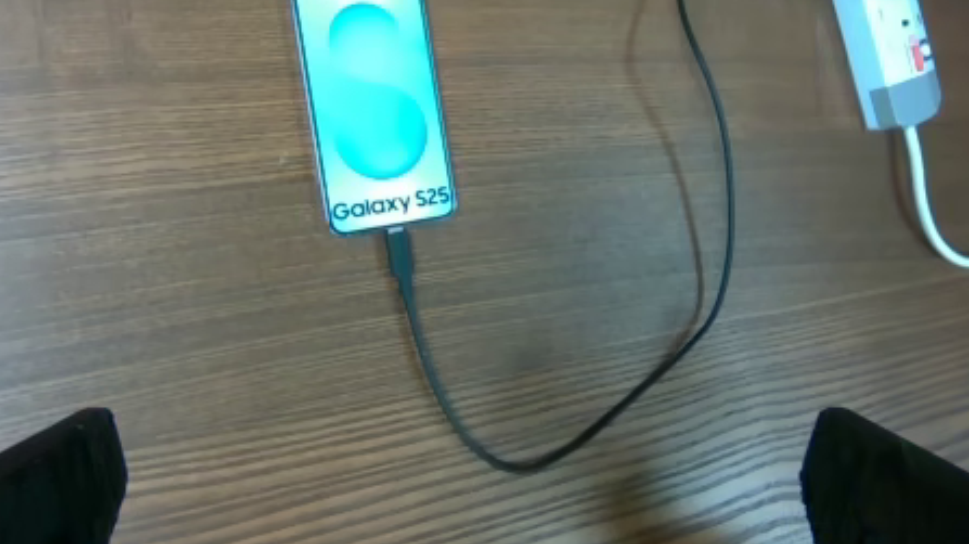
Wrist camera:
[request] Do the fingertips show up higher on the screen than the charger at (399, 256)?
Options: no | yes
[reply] no
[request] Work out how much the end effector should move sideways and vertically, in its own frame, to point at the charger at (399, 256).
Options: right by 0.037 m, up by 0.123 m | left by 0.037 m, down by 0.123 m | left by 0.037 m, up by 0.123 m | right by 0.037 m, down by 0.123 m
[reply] left by 0.037 m, down by 0.123 m
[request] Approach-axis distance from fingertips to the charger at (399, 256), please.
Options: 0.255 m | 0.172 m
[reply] 0.255 m
